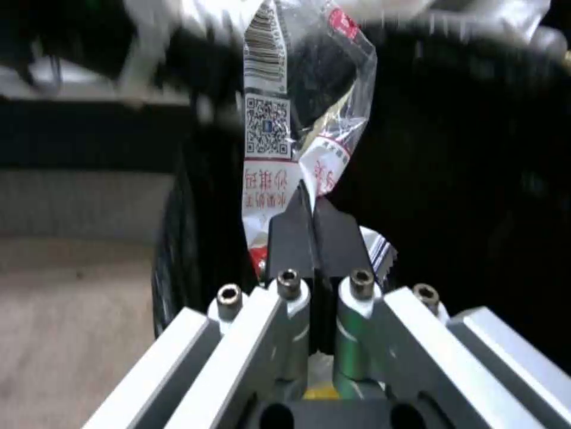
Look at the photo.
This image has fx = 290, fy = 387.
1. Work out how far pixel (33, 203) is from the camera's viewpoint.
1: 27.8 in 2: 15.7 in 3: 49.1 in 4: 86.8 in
1
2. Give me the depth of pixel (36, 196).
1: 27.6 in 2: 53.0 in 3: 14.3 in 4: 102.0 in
1
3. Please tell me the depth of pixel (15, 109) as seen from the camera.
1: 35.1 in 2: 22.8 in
2
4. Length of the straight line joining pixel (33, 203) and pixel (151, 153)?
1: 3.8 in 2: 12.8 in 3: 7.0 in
2
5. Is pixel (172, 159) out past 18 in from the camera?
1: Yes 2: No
1
